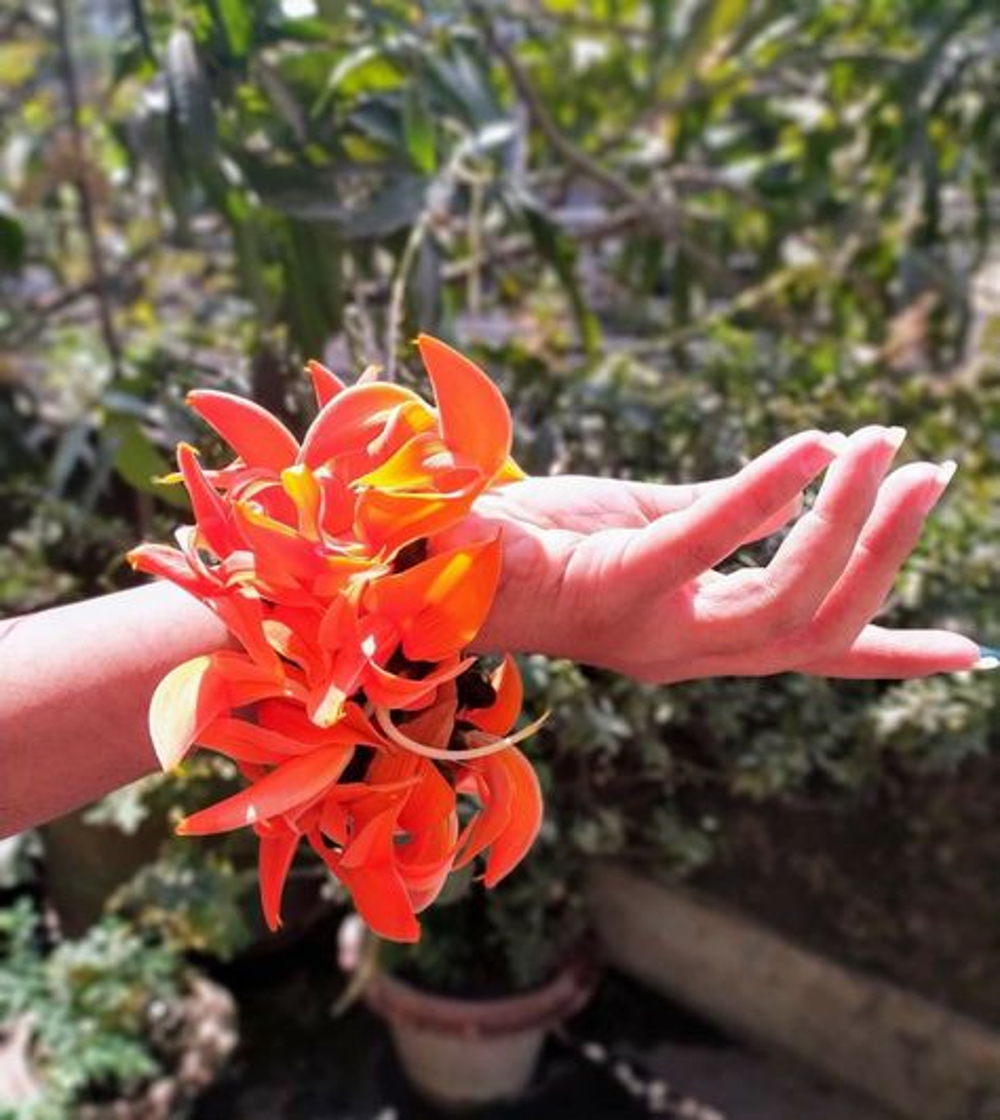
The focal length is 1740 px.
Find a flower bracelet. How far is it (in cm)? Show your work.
Location: (353, 640)
Edges: (328, 370), (374, 931)
Span in the image = sqrt((374 - 328)^2 + (931 - 370)^2) = 563 px
Real span ≈ 17.5 cm
Distance from the camera = focal length * real span / span in the image = 1740 * 17.5 / 563 = 54.1 cm
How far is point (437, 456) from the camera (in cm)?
54.3
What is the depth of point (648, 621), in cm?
54.4
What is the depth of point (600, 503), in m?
0.576
